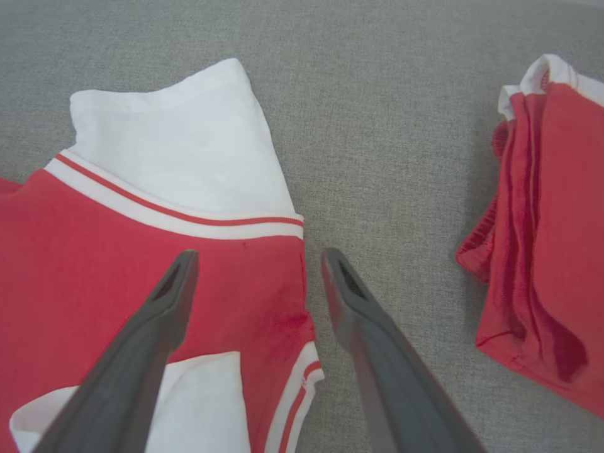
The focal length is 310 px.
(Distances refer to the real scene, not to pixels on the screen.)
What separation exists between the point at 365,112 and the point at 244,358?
0.548 ft

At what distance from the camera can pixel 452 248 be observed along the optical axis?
0.596ft

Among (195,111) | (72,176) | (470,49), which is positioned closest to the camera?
(72,176)

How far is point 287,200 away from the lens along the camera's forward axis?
17.7cm

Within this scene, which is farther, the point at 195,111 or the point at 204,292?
the point at 195,111

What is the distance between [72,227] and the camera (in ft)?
0.543

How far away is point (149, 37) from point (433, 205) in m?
0.235

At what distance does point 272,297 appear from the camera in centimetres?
15.5

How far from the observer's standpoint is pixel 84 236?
0.165 m

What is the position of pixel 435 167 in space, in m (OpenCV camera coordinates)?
(0.080, -0.035, 0.198)

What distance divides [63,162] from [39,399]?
13.1cm

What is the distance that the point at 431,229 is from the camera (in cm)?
18.4

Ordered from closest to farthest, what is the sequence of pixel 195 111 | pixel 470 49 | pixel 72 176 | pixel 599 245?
1. pixel 599 245
2. pixel 72 176
3. pixel 195 111
4. pixel 470 49

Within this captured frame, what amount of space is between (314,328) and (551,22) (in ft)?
1.007

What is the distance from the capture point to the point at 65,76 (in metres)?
0.209

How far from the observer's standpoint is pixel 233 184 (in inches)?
7.14

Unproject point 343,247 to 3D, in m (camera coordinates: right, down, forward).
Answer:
(0.023, 0.012, 0.177)

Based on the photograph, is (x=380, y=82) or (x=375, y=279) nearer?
(x=375, y=279)

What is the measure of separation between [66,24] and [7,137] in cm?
11.1

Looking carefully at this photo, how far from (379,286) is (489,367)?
70 millimetres

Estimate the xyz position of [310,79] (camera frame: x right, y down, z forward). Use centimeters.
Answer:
(0.5, -9.9, 21.7)

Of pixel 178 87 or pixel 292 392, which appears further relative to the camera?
pixel 178 87

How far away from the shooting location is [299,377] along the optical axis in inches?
5.80
